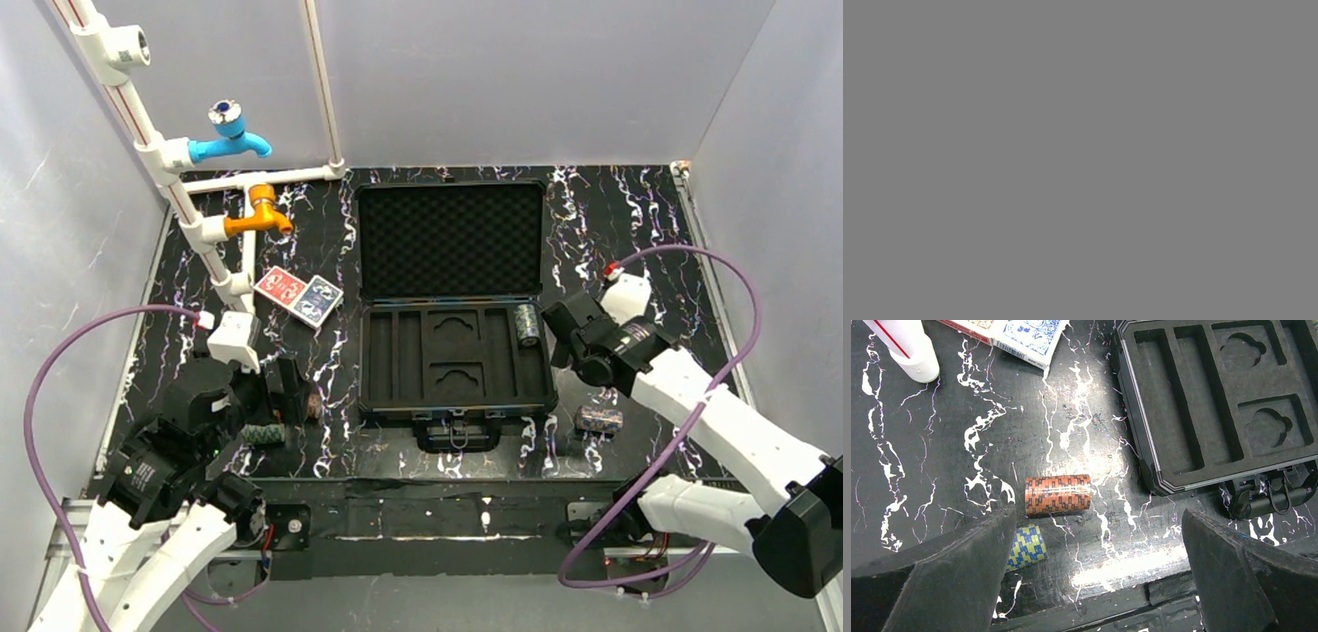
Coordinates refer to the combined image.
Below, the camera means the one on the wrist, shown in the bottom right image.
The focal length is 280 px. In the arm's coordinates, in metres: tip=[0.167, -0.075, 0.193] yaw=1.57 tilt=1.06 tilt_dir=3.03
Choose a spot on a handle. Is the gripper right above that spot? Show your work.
Handle: pixel (1273, 496)
Spot straight below the gripper: (1068, 521)
Gap right in the image ≈ 0.253 m
Gap up in the image ≈ 0.031 m
Image right, in the arm's axes = (cos(yaw), sin(yaw)) = (cos(1.57), sin(1.57)) = (0.001, 1.000)
Image up, in the arm's axes = (-sin(yaw), cos(yaw)) = (-1.000, 0.001)
Move = gap right × image right + gap up × image up = 0.253 × (0.001, 1.000) + 0.031 × (-1.000, 0.001) = (-0.031, 0.253) m
New position = tip + move = (0.167, -0.075) + (-0.031, 0.253) = (0.136, 0.178) m
Distance to move = √((-0.031)² + 0.253²) = 0.255 m
Lined up (within 0.02 m)? 0.255 ≥ 0.02, so no
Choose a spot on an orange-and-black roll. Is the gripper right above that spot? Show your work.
Orange-and-black roll: pixel (1058, 494)
Spot straight below the gripper: (1068, 521)
Gap right in the image ≈ -0.015 m
Gap up in the image ≈ 0.026 m
Image right, in the arm's axes = (cos(yaw), sin(yaw)) = (cos(1.57), sin(1.57)) = (0.001, 1.000)
Image up, in the arm's axes = (-sin(yaw), cos(yaw)) = (-1.000, 0.001)
Move = gap right × image right + gap up × image up = -0.015 × (0.001, 1.000) + 0.026 × (-1.000, 0.001) = (-0.026, -0.015) m
New position = tip + move = (0.167, -0.075) + (-0.026, -0.015) = (0.141, -0.090) m
Distance to move = √((-0.026)² + (-0.015)²) = 0.030 m
Lined up (within 0.02 m)? 0.030 ≥ 0.02, so no
